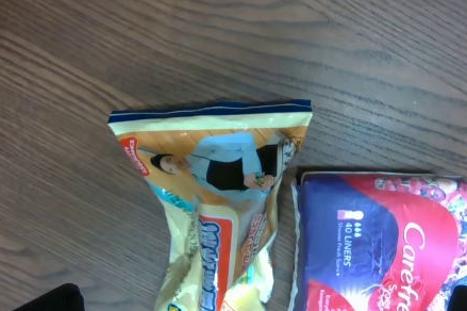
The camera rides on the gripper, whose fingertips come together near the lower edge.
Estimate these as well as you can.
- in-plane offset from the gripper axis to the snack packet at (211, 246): left: 3 centimeters; down: 6 centimeters
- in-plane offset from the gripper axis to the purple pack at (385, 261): right: 9 centimeters; down: 8 centimeters
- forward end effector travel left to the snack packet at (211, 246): 10 centimeters
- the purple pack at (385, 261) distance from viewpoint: 23 centimeters
